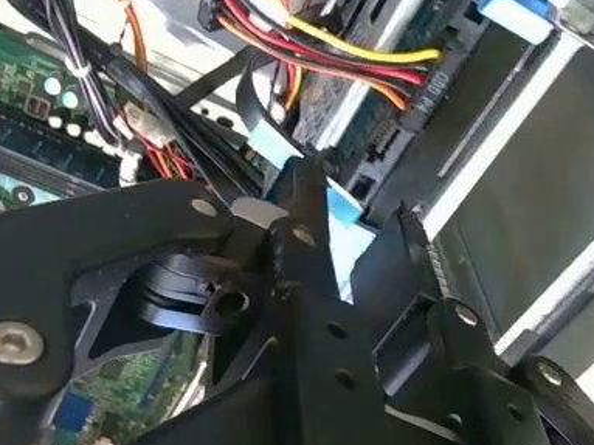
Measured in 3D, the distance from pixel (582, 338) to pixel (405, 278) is 3 in.
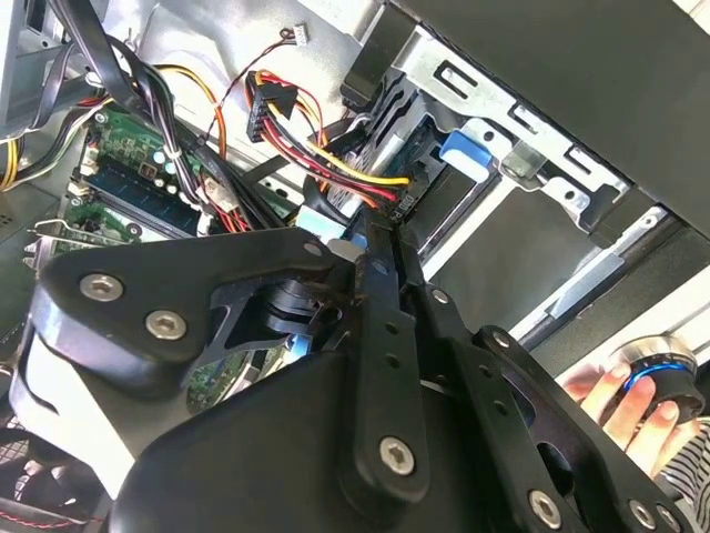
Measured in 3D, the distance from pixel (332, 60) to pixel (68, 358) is 10 in.
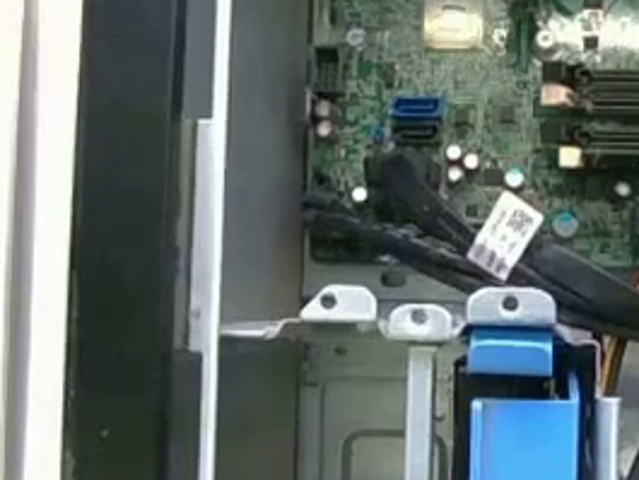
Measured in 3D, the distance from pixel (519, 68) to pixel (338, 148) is 3 in.
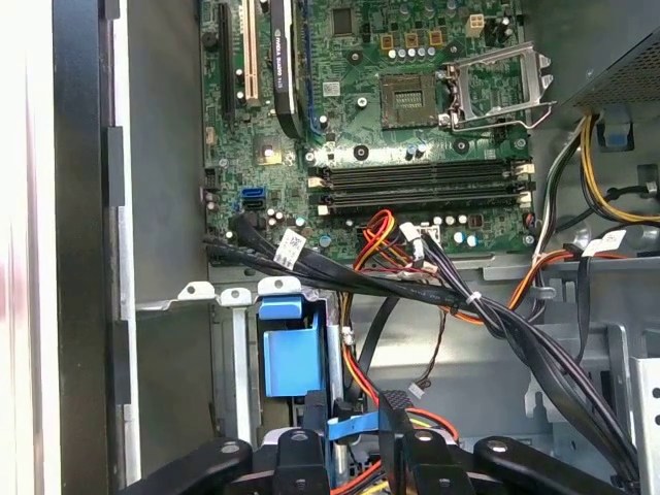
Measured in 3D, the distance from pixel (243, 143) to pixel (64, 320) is 8 in.
